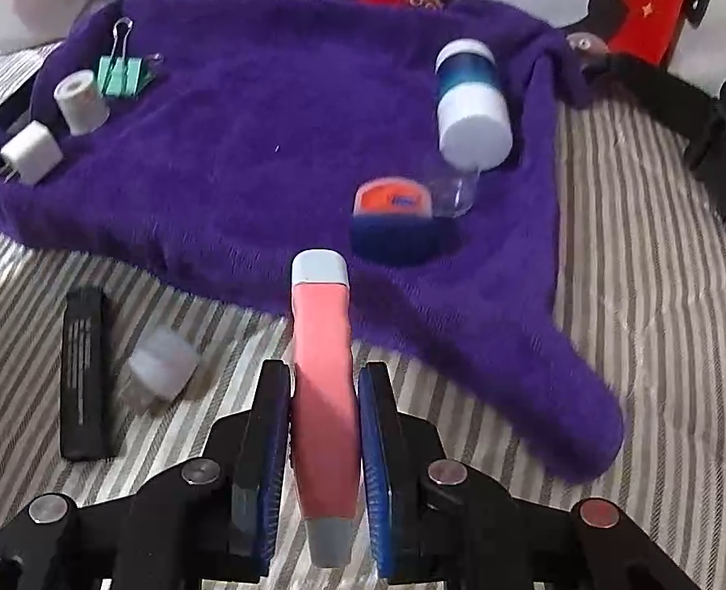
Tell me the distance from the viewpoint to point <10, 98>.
25cm.
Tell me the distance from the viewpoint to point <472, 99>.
22cm.
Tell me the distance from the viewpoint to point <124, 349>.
19cm.
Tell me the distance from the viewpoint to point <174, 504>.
7cm.
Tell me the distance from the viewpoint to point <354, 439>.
11cm.
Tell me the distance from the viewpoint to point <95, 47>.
29cm.
